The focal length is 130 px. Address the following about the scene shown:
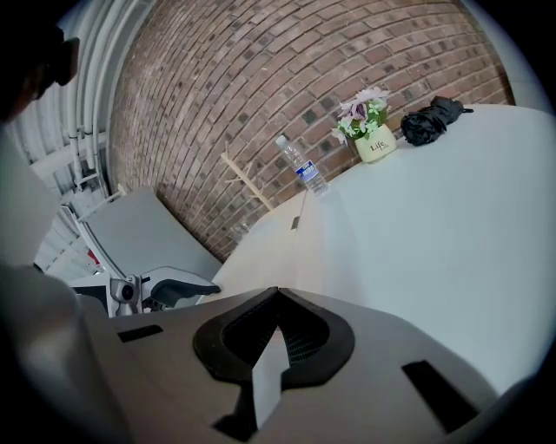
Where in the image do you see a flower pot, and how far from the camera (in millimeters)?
(368, 134), 254 millimeters

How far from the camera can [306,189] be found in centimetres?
52.8

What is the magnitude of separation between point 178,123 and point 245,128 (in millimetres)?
405

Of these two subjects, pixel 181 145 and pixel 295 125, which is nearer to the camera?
pixel 295 125

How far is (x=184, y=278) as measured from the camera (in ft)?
0.503

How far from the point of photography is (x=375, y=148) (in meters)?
0.292

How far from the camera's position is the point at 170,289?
5.58 inches

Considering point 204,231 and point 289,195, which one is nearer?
point 289,195

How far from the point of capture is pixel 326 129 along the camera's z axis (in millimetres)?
386

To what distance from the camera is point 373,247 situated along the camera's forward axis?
15.5cm

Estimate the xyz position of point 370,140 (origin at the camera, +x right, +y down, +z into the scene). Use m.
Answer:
(0.259, -0.230, 0.286)

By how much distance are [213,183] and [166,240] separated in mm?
493

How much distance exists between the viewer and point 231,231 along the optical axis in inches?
29.82

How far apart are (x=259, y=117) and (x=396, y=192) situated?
0.499m

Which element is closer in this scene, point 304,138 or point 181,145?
point 304,138

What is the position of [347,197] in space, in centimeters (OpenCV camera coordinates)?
(17.1, -6.2, 30.0)

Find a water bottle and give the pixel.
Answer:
[303, 168]

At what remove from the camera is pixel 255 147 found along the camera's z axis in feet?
1.586

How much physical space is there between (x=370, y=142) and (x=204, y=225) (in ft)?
3.222
